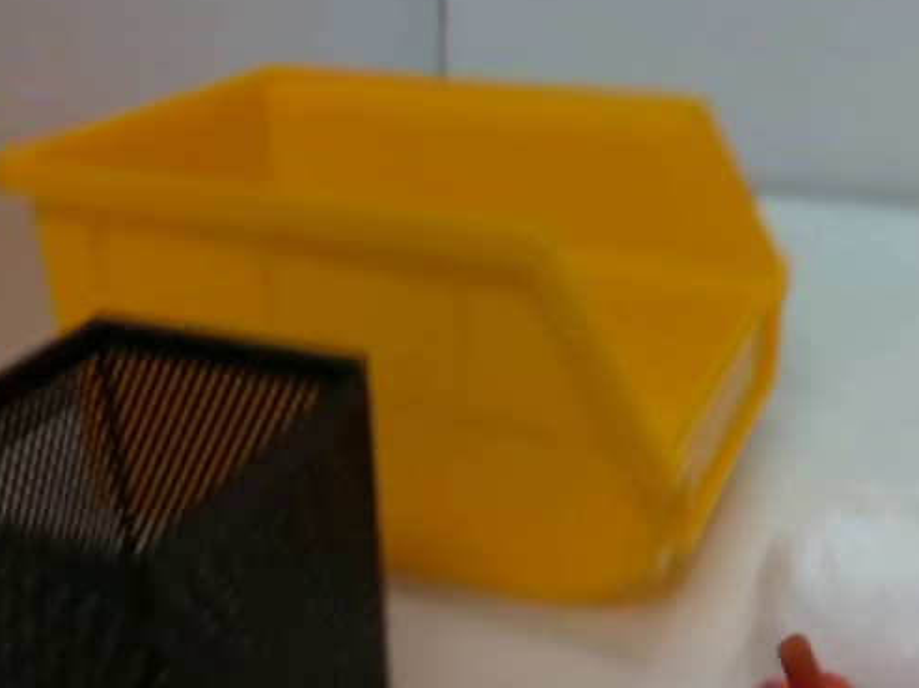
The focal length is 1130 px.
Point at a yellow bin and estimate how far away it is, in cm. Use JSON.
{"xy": [507, 355], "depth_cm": 29.9}
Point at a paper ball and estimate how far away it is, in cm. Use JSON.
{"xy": [869, 597], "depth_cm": 28.7}
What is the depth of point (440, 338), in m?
0.31
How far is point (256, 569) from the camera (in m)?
0.21
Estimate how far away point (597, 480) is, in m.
0.30
